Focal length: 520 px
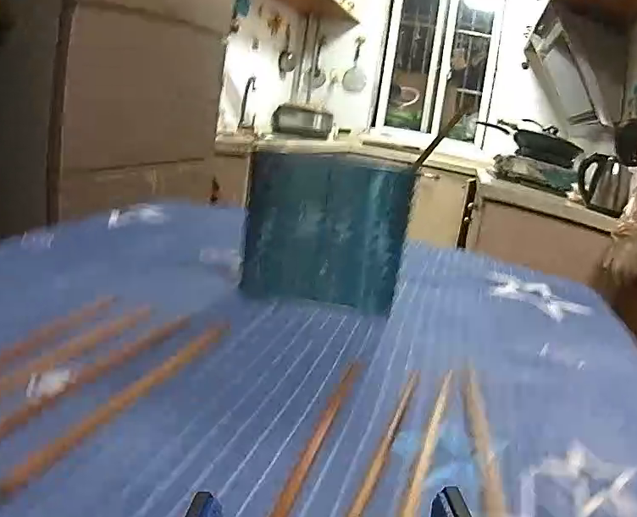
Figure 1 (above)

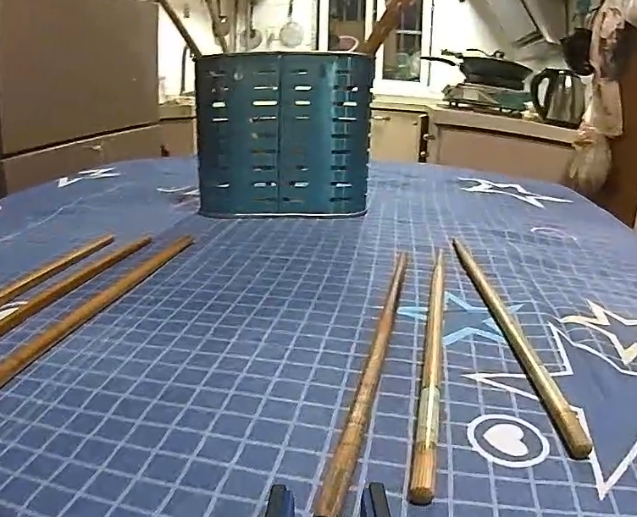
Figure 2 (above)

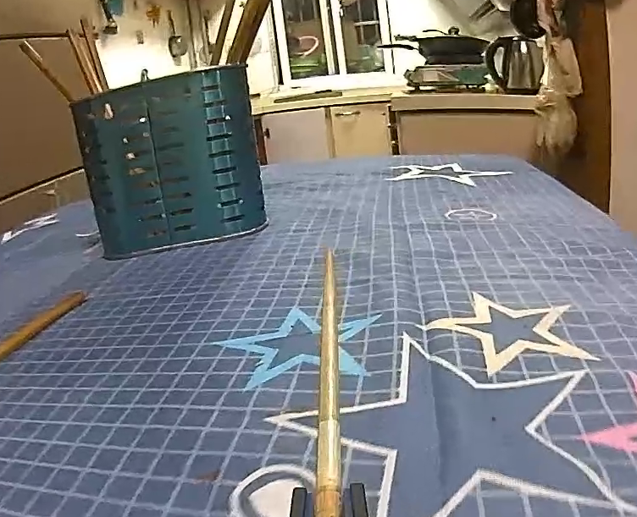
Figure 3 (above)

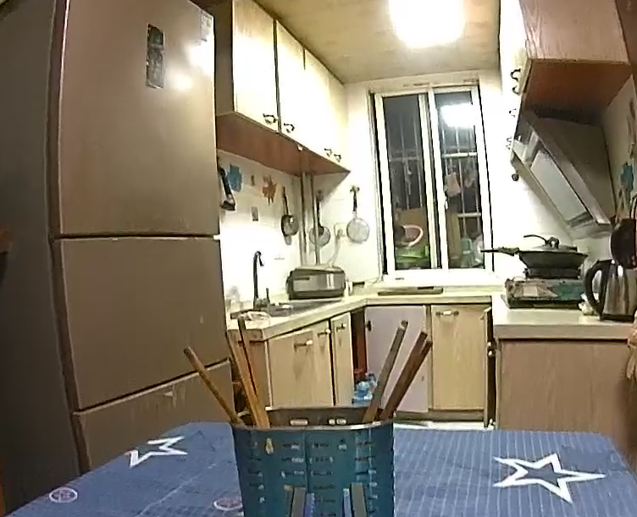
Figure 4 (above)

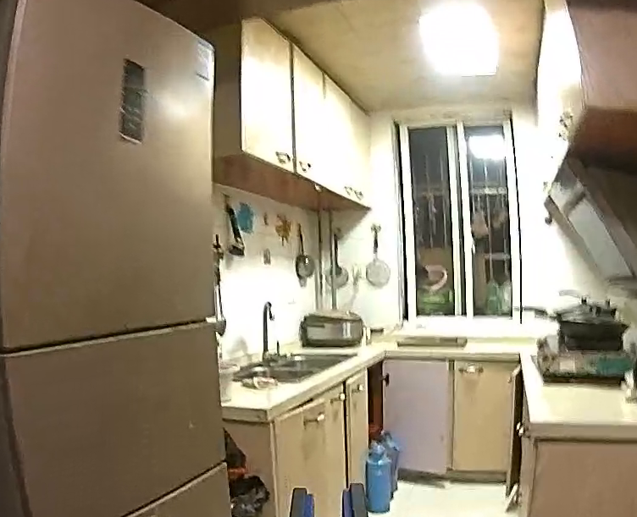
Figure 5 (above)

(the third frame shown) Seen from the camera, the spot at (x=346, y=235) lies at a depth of 0.39 m.
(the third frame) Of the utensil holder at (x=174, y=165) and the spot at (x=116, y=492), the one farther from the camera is the utensil holder at (x=174, y=165).
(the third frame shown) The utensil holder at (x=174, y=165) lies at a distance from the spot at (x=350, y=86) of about 3.18 m.
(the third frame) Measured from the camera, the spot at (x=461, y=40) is 2.03 m away.
